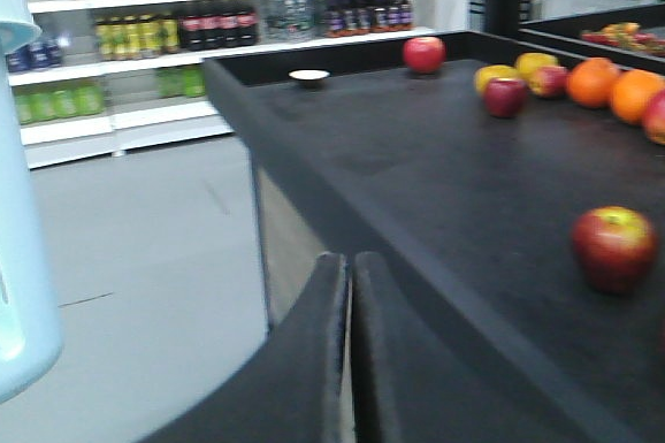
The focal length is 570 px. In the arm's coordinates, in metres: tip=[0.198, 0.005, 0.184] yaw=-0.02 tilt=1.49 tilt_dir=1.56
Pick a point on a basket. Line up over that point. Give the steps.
Basket: at (13, 242)
Going straight down, the gripper lands: below the picture
Error right in the picture ≈ -0.131 m
Error up in the picture ≈ 0.093 m
Picture right, in the arm's axes = (cos(yaw), sin(yaw)) = (cos(-0.02), sin(-0.02)) = (1.000, -0.020)
Picture up, in the arm's axes = (-sin(yaw), cos(yaw)) = (0.020, 1.000)
Move = error right × picture right + error up × picture up = -0.131 × (1.000, -0.020) + 0.093 × (0.020, 1.000) = (-0.129, 0.096) m
Target = tip + move = (0.198, 0.005) + (-0.129, 0.096) = (0.069, 0.101) m
Distance to move = √((-0.129)² + 0.096²) = 0.161 m
Already lined up (within 0.02 m)? 0.161 ≥ 0.02, so no
